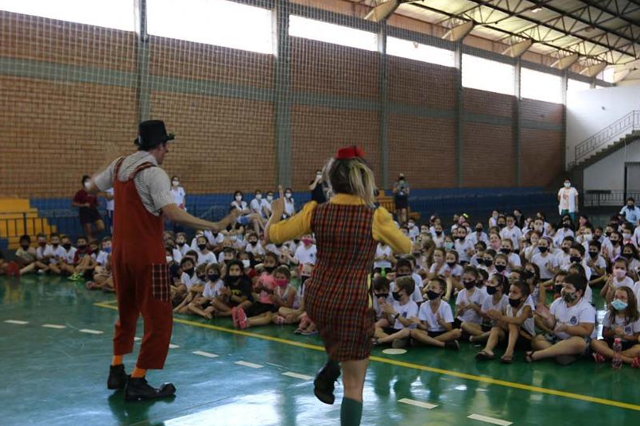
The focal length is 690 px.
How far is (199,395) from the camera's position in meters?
6.43

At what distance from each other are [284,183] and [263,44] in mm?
4487

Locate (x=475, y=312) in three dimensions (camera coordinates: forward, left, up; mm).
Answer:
(8617, -1989, -1273)

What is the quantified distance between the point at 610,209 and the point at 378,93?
16686mm

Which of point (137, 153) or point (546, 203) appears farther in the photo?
point (546, 203)

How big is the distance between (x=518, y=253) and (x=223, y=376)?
826 centimetres

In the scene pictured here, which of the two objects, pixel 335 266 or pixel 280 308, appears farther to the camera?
pixel 280 308

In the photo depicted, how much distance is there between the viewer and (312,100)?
80.3ft

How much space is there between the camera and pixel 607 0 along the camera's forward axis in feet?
96.4

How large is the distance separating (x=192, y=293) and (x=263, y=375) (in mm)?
4234

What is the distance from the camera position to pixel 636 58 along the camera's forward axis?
37.6 m

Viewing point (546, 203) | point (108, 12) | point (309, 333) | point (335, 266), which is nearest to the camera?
point (335, 266)

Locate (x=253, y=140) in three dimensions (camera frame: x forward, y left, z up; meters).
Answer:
(22.80, 2.12, 2.34)

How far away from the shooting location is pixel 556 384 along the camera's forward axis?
671 cm

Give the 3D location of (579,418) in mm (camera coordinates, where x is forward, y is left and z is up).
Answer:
(5587, -2197, -1738)

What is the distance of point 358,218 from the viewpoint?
160 inches

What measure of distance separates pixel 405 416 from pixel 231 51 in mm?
17818

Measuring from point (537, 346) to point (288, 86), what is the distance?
17.1m

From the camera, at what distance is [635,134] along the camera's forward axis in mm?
36246

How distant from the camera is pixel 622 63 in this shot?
127 ft

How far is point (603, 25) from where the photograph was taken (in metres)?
33.1

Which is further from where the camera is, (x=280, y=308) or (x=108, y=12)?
(x=108, y=12)

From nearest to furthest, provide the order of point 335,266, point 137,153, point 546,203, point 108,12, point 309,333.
point 335,266, point 137,153, point 309,333, point 108,12, point 546,203
